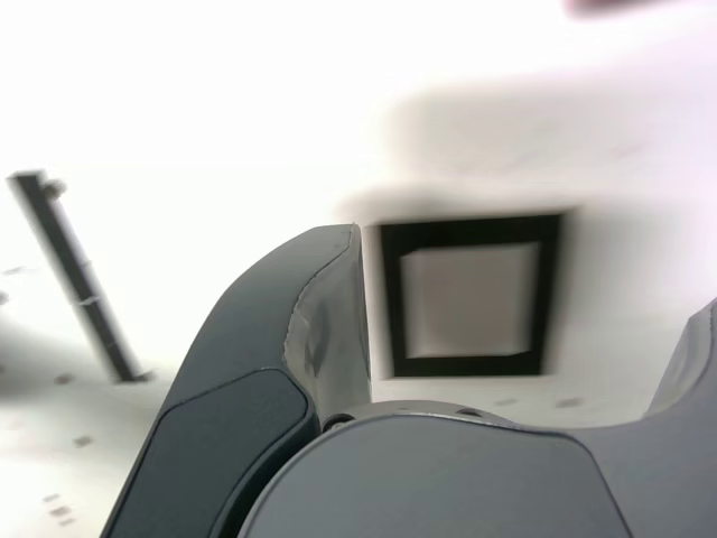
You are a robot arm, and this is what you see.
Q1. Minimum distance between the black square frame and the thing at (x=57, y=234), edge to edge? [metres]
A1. 0.173

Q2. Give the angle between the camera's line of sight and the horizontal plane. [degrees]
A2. 60

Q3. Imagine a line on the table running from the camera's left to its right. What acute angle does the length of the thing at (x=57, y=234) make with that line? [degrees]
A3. 82

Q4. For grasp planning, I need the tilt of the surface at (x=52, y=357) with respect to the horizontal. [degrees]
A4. 0

